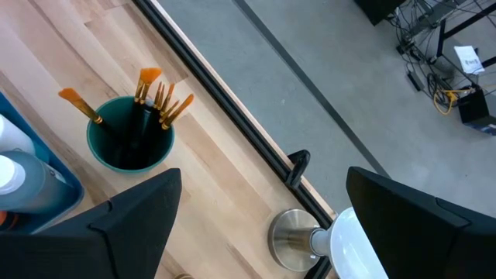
What's the remaining forward stroke to the green cup, in centimetres? A rough figure will do.
Answer: roughly 18 cm
what depth is the black frame rail at pixel column 290, row 175 at
(Unit: centimetres) A rough figure will do.
Answer: roughly 46 cm
If the gripper were to line up with the black frame rail at pixel column 290, row 175, would it shift left or right?
Answer: right
gripper has to go left to reach the green cup?
Answer: yep
